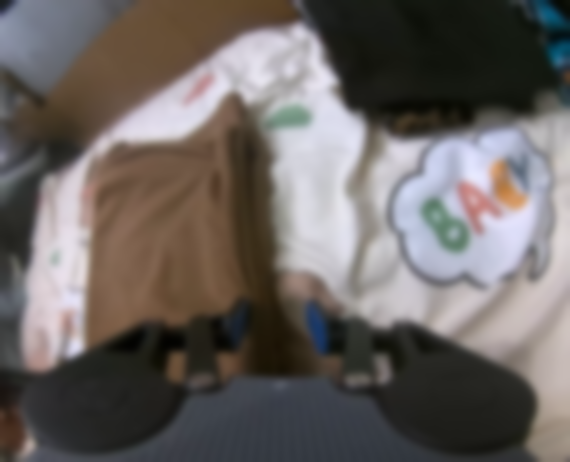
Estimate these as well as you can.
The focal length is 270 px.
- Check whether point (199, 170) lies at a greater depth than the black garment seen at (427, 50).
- Yes.
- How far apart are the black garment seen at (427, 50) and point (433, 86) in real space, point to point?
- 3.2 cm.
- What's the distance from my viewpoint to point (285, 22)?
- 37.7 cm.
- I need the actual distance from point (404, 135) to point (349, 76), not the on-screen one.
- 7.0 cm.
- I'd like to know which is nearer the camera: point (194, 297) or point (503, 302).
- Point (503, 302).
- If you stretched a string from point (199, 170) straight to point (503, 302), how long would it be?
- 29.5 cm.
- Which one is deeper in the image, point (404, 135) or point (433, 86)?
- Point (404, 135).
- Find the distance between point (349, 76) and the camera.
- 18.9 cm.
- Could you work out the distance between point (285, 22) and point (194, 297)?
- 50.1 cm.
